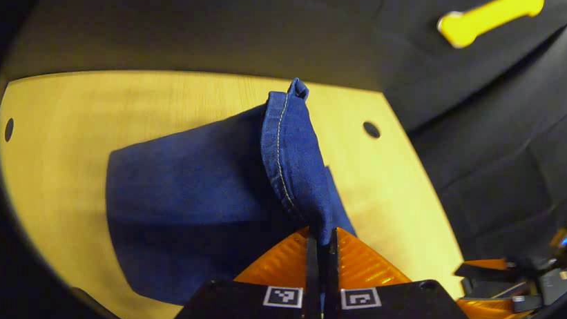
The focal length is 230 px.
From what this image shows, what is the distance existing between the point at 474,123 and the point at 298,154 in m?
0.690

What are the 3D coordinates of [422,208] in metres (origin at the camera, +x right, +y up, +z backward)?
(0.308, -0.141, -0.433)

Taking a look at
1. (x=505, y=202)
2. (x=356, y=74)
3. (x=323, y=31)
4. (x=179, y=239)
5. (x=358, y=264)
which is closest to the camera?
(x=358, y=264)

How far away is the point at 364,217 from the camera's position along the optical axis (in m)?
0.360

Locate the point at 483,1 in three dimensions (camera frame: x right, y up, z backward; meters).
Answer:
(0.271, 0.254, -0.134)

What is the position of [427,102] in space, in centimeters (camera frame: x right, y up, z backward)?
(40.8, 18.0, -52.7)

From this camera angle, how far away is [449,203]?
2.168ft

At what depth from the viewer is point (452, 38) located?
0.246 metres

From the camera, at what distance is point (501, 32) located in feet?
0.669

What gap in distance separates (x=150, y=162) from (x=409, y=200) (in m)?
0.473

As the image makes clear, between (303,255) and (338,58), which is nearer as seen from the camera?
(303,255)

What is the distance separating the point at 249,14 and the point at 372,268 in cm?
26.5

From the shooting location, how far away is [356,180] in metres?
0.387

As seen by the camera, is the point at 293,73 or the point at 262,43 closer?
the point at 262,43

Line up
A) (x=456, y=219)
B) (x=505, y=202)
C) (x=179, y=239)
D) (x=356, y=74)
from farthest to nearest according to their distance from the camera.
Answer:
(x=456, y=219), (x=505, y=202), (x=356, y=74), (x=179, y=239)

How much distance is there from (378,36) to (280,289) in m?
0.336

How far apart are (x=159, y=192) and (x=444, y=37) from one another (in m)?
0.472

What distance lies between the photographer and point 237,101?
35.4 cm

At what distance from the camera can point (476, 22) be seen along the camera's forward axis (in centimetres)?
19.0

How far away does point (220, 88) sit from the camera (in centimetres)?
35.0

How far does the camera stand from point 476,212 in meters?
0.576

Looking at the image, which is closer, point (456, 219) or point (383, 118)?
point (383, 118)

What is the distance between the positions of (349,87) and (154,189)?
412 millimetres
